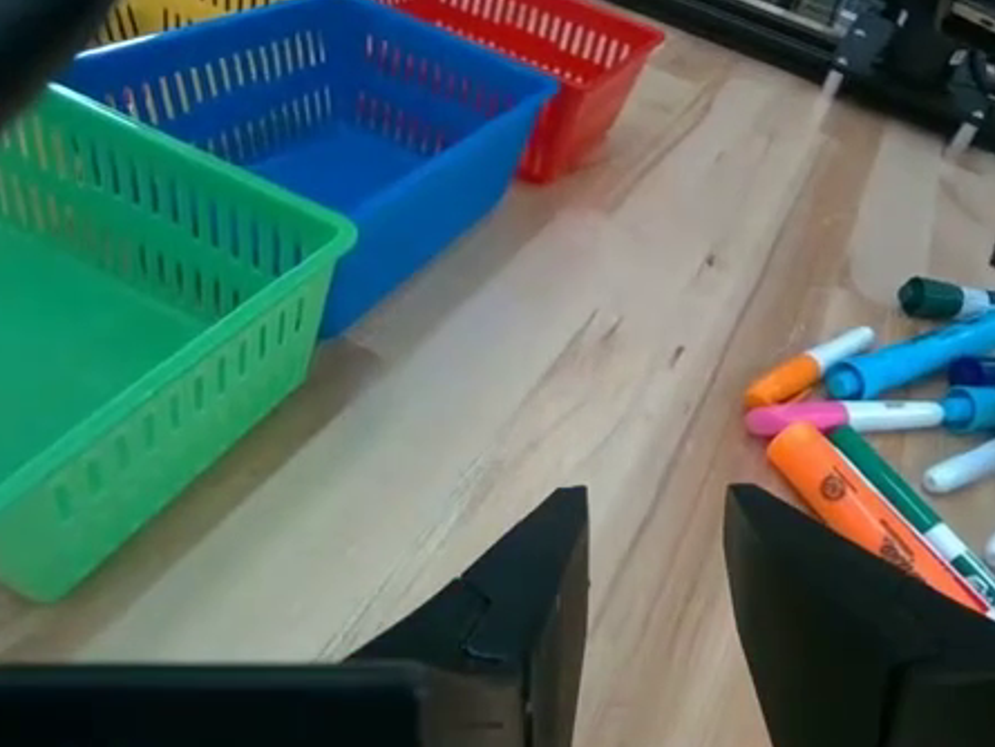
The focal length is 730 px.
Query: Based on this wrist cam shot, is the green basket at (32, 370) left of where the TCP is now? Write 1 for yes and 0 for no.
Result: 1
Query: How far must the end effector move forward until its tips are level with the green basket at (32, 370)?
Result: ~9.5 cm
